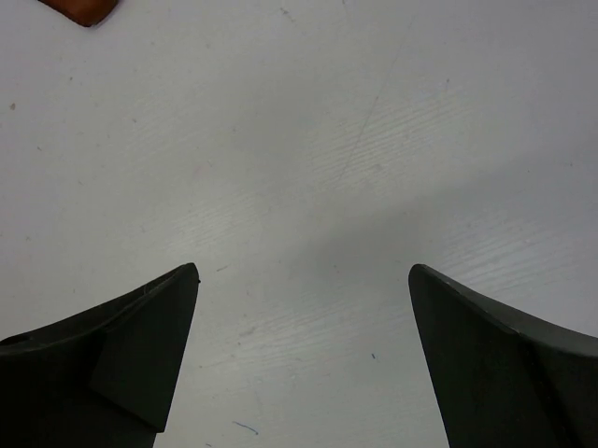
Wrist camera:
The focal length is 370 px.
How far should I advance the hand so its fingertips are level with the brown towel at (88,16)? It's 0.248m.
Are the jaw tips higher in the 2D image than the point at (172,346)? Yes.
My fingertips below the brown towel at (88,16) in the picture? Yes.
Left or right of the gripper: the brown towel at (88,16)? I'd say left.
